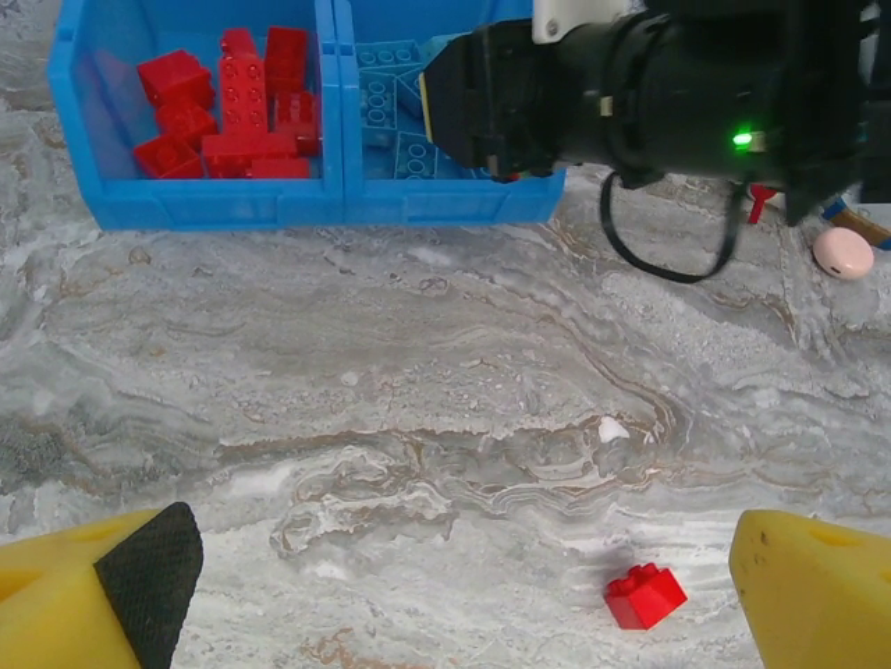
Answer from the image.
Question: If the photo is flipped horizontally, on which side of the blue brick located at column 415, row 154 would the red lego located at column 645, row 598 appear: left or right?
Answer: Left.

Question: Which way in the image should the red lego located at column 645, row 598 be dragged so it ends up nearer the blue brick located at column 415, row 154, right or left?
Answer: Left.

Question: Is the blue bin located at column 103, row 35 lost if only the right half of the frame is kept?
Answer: Yes.

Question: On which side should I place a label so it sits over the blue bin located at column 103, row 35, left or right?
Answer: Left.

